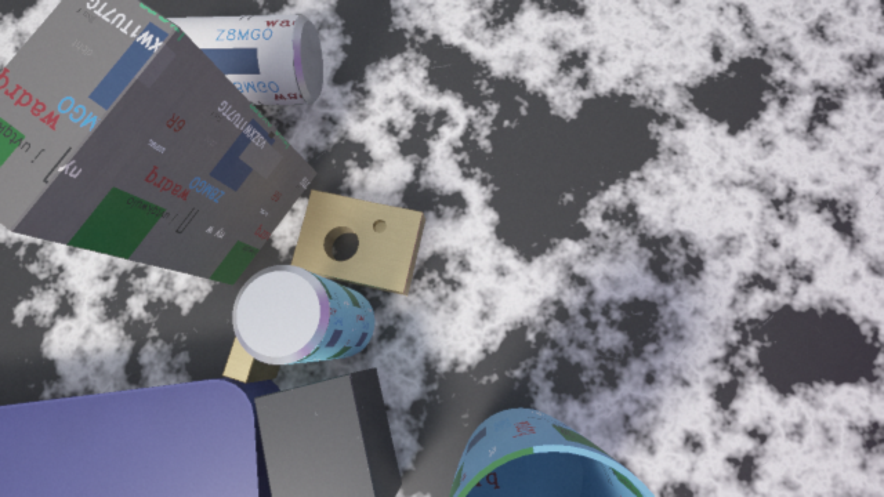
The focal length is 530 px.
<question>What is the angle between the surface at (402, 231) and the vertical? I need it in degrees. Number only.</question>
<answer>90</answer>
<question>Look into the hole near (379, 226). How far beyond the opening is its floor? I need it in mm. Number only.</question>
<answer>9</answer>
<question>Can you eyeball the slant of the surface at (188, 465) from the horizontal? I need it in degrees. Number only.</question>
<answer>0</answer>
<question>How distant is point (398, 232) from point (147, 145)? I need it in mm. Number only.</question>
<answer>182</answer>
